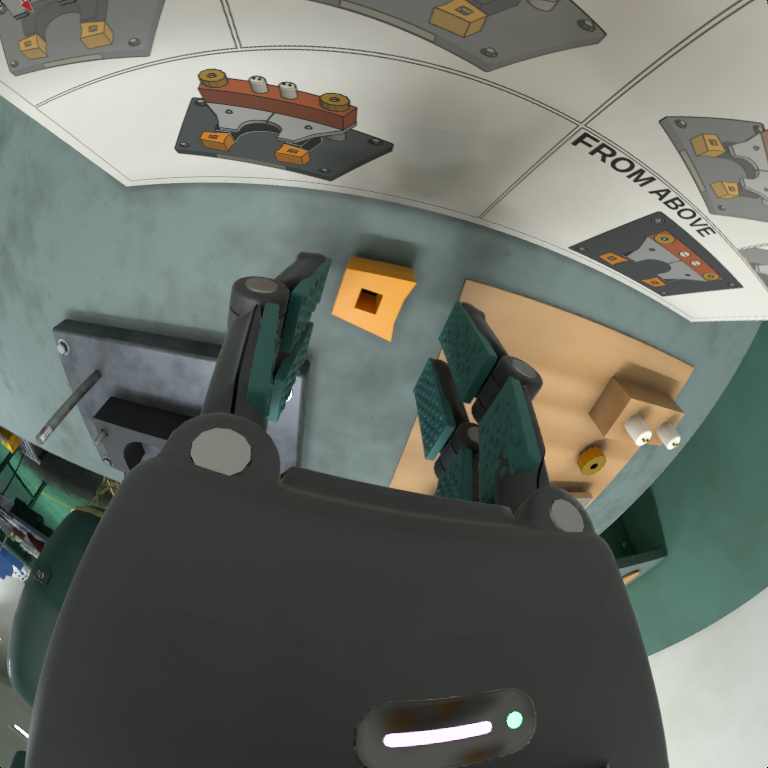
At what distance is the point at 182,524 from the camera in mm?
26

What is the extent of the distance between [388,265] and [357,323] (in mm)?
37

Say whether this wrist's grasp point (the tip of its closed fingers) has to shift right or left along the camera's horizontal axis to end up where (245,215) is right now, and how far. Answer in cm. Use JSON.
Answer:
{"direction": "left", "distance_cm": 7.4}

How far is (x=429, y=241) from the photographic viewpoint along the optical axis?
0.549 feet

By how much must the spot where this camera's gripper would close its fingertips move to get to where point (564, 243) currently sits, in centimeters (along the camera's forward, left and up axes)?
(1.9, -10.1, 6.2)

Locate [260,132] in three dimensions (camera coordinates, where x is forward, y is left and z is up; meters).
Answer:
(0.095, 0.048, 0.098)

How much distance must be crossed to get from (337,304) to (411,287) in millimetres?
38

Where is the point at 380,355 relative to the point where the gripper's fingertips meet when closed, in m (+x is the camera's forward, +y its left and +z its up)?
(0.082, -0.001, 0.004)

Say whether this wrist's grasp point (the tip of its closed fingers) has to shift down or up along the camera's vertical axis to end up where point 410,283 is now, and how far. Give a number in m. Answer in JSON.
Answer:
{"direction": "up", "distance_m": 0.035}

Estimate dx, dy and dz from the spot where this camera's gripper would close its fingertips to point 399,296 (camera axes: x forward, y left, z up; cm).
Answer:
(3.1, -1.1, 2.9)

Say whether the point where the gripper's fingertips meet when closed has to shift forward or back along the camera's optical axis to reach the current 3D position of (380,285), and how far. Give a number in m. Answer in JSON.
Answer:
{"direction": "forward", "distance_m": 0.027}

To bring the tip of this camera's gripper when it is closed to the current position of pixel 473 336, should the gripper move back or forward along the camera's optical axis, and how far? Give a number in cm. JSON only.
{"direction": "back", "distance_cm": 1.9}

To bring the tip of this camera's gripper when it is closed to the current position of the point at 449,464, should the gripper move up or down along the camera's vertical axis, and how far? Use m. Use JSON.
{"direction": "down", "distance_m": 0.043}

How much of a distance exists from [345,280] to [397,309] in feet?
0.10

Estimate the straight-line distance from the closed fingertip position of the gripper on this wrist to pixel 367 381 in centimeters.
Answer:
9.4

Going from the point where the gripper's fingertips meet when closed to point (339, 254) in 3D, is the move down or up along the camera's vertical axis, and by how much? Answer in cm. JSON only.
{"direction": "up", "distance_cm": 5.8}

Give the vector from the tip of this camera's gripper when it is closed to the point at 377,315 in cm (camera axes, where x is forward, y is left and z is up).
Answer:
(3.7, 0.0, 2.1)

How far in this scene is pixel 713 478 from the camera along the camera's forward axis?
0.49 metres

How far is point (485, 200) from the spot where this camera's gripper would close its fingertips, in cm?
8.6

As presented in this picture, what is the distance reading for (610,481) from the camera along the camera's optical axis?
30.0 centimetres
